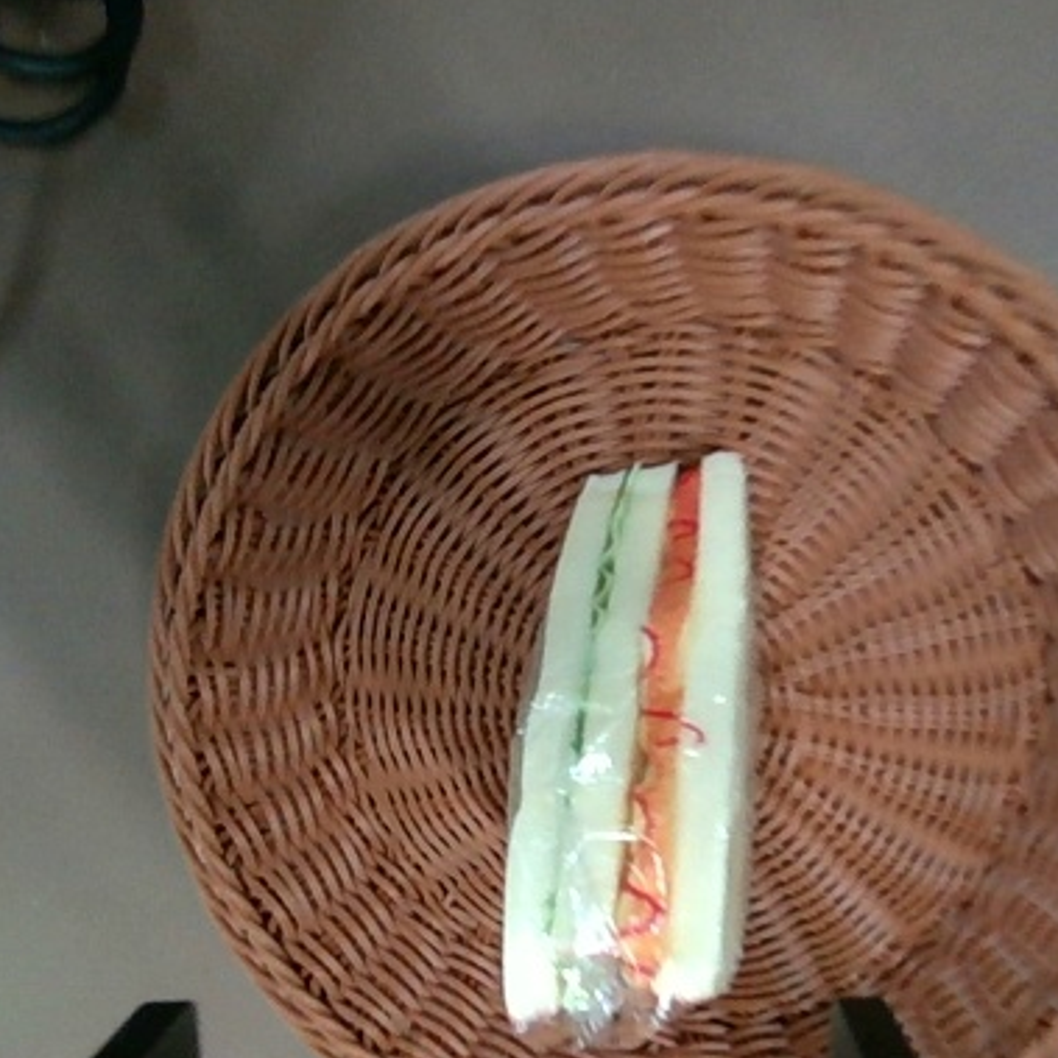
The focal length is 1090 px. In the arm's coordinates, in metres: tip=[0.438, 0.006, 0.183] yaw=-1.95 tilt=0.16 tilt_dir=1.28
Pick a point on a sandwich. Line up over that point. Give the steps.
Sandwich: at (640, 741)
Going straight down, the gripper lands at: (649, 835)
Error right in the image ≈ -0.004 m
Error up in the image ≈ 0.017 m
Image right, in the arm's axes = (cos(yaw), sin(yaw)) = (cos(-1.95), sin(-1.95)) = (-0.370, -0.929)
Image up, in the arm's axes = (-sin(yaw), cos(yaw)) = (0.929, -0.370)
Move = error right * image right + error up * image up = -0.004 * (-0.370, -0.929) + 0.017 * (0.929, -0.370) = (0.017, -0.003) m
Target = tip + move = (0.438, 0.006) + (0.017, -0.003) = (0.455, 0.003) m
Distance to move = sqrt(0.017^2 + (-0.003)^2) = 0.017 m
Lined up before moving (within 0.02 m)? 0.017 < 0.02, so yes
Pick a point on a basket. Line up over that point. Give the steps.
Basket: at (1009, 674)
Going straight down, the gripper lands at: (649, 835)
Error right in the image ≈ 0.090 m
Error up in the image ≈ 0.018 m
Image right, in the arm's axes = (cos(yaw), sin(yaw)) = (cos(-1.95), sin(-1.95)) = (-0.370, -0.929)
Image up, in the arm's axes = (-sin(yaw), cos(yaw)) = (0.929, -0.370)
Move = error right * image right + error up * image up = 0.090 * (-0.370, -0.929) + 0.018 * (0.929, -0.370) = (-0.017, -0.090) m
Target = tip + move = (0.438, 0.006) + (-0.017, -0.090) = (0.421, -0.084) m
Distance to move = sqrt((-0.017)^2 + (-0.090)^2) = 0.092 m
Lined up before moving (within 0.02 m)? 0.092 >= 0.02, so no
